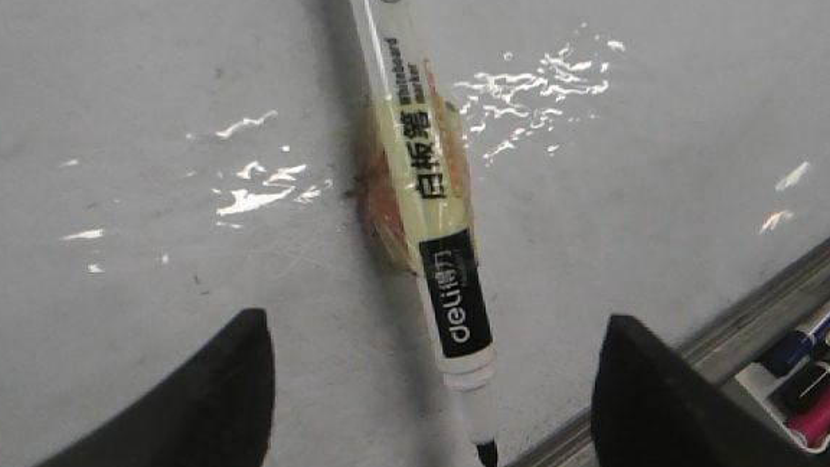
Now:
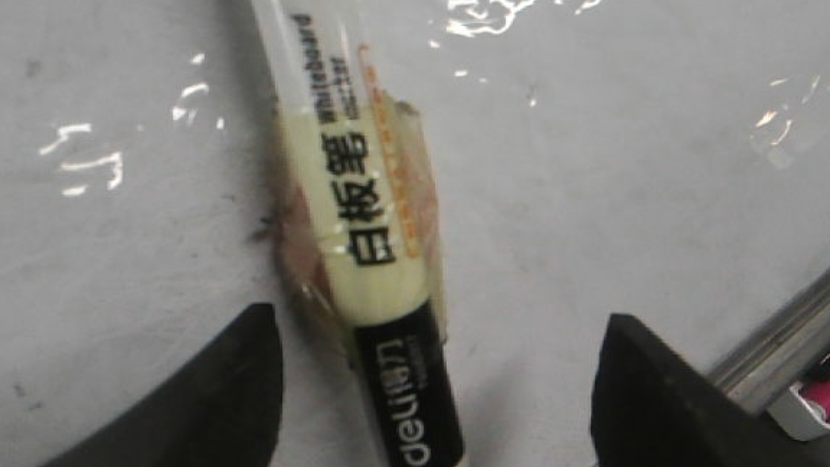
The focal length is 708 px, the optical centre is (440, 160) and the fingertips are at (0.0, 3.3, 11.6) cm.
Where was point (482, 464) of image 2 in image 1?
[504, 385]
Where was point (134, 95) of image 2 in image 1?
[276, 94]
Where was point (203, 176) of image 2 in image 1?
[315, 150]
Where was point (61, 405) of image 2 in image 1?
[220, 294]
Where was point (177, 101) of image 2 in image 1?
[302, 100]
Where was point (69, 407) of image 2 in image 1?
[225, 296]
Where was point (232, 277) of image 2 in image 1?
[331, 220]
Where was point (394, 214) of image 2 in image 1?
[445, 166]
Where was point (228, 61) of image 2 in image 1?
[333, 76]
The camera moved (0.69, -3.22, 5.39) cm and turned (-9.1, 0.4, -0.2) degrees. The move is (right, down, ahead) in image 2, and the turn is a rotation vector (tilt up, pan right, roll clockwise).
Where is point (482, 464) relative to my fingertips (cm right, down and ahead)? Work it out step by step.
In image 1: (504, 385)
Lens distortion: small
With the camera's turn undone = (504, 385) rotated by (9.1, -0.4, 0.2) degrees = (496, 266)
Parallax in y = 266 - 464 = -198 px
Pixels from centre = 266 - 160 = 106 px
Depth = (focal length · move down - pixels from centre · move ahead) / parallax = (708 · (-3.22) - 106 · 5.39) / (-198) = (-2279.76 - 571.34) / (-198) = -2851.1 / (-198) = 14.4 cm
Right of the camera = (x - centre x) · depth / focal length = (482 - 440) · 14.4 / 708 = 0.9 cm
Down from the camera = (y - centre y) · depth / focal length = (464 - 160) · 14.4 / 708 = 6.2 cm
Offset = (right, down, depth) - fingertips = (0.9, 6.2, 14.4) - (0.0, 3.3, 11.6) = (0.9, 2.9, 2.8) cm
Between the fingers? no
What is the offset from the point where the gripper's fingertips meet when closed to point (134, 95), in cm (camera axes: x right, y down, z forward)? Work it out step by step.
In image 1: (276, 94)
Lens distortion: small
With the camera's turn undone = (276, 94) rotated by (9.1, -0.4, 0.2) degrees = (267, -23)
Parallax in x = 267 - 134 = 133 px
Pixels from centre = 267 - 440 = -173 px
Depth = (focal length · move right - pixels from centre · move ahead) / parallax = (708 · 0.69 - (-173) · 5.39) / 133 = (488.52 - (-932.47)) / 133 = 1420.99 / 133 = 10.7 cm
Right of the camera = (x - centre x) · depth / focal length = (134 - 440) · 10.7 / 708 = -4.6 cm
Down from the camera = (y - centre y) · depth / focal length = (95 - 160) · 10.7 / 708 = -1.0 cm
Offset = (right, down, depth) - fingertips = (-4.6, -1.0, 10.7) - (0.0, 3.3, 11.6) = (-4.6, -4.3, -0.9) cm
Between the fingers? no
